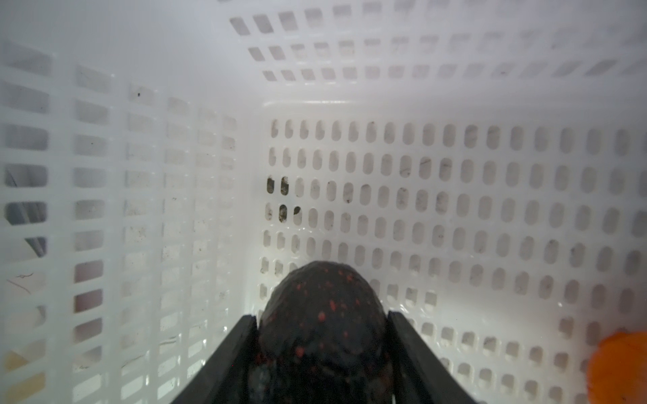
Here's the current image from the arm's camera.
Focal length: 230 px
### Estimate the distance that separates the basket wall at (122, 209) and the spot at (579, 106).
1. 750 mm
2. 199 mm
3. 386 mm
2

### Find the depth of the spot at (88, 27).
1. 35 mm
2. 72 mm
2

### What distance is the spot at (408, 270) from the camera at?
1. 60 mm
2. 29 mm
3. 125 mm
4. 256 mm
3

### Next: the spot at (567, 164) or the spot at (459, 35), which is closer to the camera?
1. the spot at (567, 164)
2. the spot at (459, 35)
2

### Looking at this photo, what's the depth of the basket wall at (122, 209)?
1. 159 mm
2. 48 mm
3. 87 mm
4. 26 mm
3

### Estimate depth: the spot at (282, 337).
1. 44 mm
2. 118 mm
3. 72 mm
3

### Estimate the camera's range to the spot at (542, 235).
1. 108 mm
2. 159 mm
1

